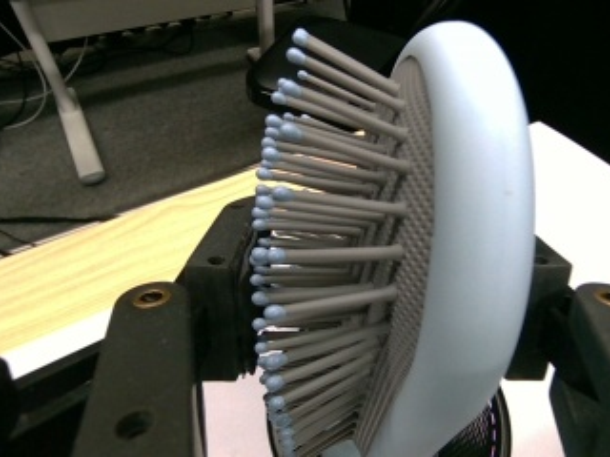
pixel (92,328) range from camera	0.275 meters
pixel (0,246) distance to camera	1.102 meters
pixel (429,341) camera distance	0.065 meters
